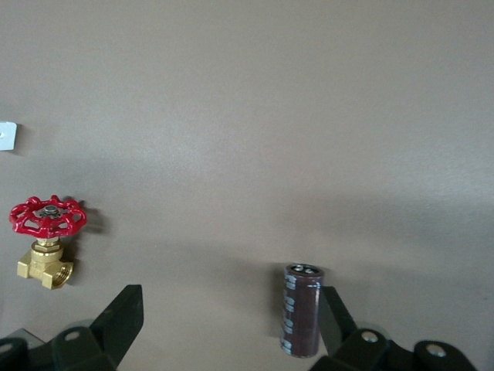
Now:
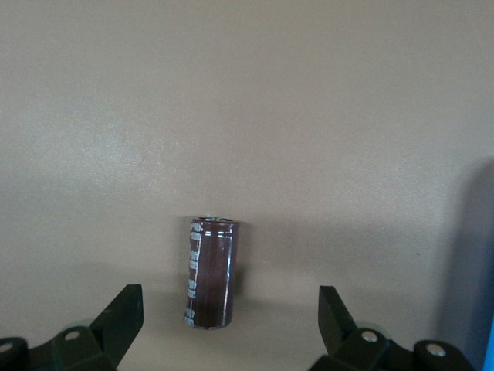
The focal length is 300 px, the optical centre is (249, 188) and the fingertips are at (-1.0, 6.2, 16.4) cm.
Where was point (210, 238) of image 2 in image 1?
[302, 288]
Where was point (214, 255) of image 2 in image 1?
[305, 301]
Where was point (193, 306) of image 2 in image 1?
[290, 339]
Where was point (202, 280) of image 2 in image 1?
[297, 320]
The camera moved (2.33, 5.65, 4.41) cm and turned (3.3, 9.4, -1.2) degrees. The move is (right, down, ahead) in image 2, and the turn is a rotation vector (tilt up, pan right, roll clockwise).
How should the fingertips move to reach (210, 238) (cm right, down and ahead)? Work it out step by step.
In image 1: (302, 288)
Lens distortion: small
Corrected for the turn = (302, 288) rotated by (-3.3, -9.4, 1.2) degrees = (251, 307)
Parallax in y = 307 − 238 = 69 px
Pixels from centre = 307 − 188 = 119 px
Depth = (focal length × move down − pixels from centre × move ahead) ÷ parallax = (300 × 5.65 − 119 × 4.41) ÷ 69 = (1695 − 524.79) ÷ 69 = 1170.21 ÷ 69 = 17.0 cm
Right of the camera = (x − centre x) × depth ÷ focal length = (210 − 249) × 17.0 ÷ 300 = -2.2 cm
Down from the camera = (y − centre y) × depth ÷ focal length = (238 − 188) × 17.0 ÷ 300 = 2.8 cm
From the fingertips = (right, down, depth) − fingertips = (-2.2, 2.8, 17.0) − (-1.0, 6.2, 16.4) = (-1.2, -3.4, 0.6) cm
Between the fingers? no
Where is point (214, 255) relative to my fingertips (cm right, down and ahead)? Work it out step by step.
In image 1: (305, 301)
Lens distortion: small
Corrected for the turn = (305, 301) rotated by (-3.3, -9.4, 1.2) degrees = (253, 320)
Parallax in y = 320 − 255 = 65 px
Pixels from centre = 320 − 188 = 132 px
Depth = (focal length × move down − pixels from centre × move ahead) ÷ parallax = (300 × 5.65 − 132 × 4.41) ÷ 65 = (1695 − 582.12) ÷ 65 = 1112.88 ÷ 65 = 17.1 cm
Right of the camera = (x − centre x) × depth ÷ focal length = (214 − 249) × 17.1 ÷ 300 = -2.0 cm
Down from the camera = (y − centre y) × depth ÷ focal length = (255 − 188) × 17.1 ÷ 300 = 3.8 cm
From the fingertips = (right, down, depth) − fingertips = (-2.0, 3.8, 17.1) − (-1.0, 6.2, 16.4) = (-1.0, -2.4, 0.7) cm
Between the fingers? no
